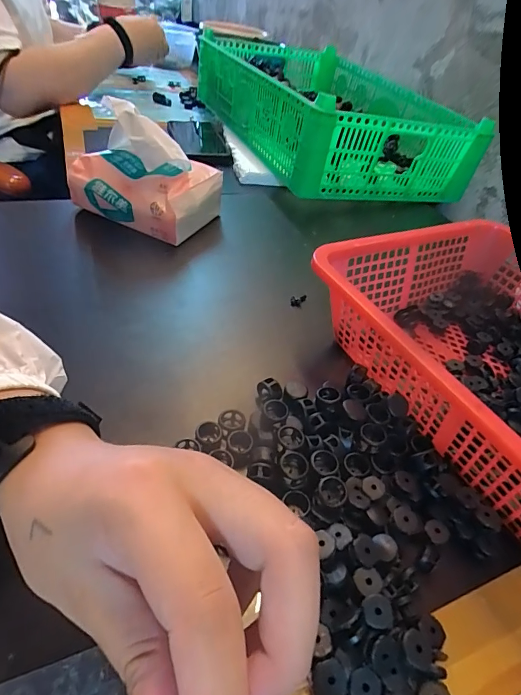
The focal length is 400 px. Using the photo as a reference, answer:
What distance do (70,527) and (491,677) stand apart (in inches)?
7.82

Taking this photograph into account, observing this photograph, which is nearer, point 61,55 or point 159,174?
point 159,174

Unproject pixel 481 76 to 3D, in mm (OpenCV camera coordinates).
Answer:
(334, -411, 599)

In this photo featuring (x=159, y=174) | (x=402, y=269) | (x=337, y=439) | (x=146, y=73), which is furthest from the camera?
(x=146, y=73)

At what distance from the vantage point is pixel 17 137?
2.594ft

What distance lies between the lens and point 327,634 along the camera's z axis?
17.6 centimetres

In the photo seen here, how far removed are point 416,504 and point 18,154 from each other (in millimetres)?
940

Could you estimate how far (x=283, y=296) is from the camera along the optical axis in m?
0.382

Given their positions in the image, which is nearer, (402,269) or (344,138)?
(402,269)

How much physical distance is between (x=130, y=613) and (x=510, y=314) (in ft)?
1.253

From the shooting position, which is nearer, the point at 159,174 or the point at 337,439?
the point at 337,439

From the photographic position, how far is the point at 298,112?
48.3 cm

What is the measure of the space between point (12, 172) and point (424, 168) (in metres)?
0.654

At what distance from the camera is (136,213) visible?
1.309 feet

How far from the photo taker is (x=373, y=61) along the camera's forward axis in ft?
2.606

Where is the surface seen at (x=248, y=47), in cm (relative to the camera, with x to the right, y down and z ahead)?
(-2.4, -58.3, 77.0)

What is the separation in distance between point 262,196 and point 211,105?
39.4cm

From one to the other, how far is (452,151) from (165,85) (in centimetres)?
67.8

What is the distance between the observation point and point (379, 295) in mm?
347

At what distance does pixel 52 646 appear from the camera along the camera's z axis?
0.169 meters

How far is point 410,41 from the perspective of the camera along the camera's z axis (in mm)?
706

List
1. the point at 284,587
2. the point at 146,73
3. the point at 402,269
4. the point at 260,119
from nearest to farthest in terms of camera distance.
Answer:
the point at 284,587 → the point at 402,269 → the point at 260,119 → the point at 146,73

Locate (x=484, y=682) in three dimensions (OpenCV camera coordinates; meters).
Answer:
(0.101, 0.152, 0.179)
